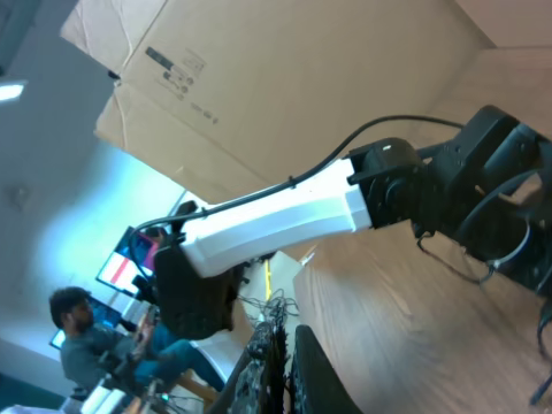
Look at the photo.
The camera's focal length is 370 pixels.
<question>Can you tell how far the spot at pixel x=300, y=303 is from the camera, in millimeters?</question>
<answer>approx. 959 mm</answer>
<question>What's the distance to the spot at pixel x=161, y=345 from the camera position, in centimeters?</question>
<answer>approx. 187.1 cm</answer>
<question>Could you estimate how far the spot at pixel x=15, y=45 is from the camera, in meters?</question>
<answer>approx. 3.327 m</answer>
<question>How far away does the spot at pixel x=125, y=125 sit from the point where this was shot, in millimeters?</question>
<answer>approx. 874 mm</answer>
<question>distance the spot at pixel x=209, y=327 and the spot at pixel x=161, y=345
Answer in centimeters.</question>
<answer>approx. 163.5 cm</answer>
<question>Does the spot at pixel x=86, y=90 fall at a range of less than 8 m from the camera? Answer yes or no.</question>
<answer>yes</answer>
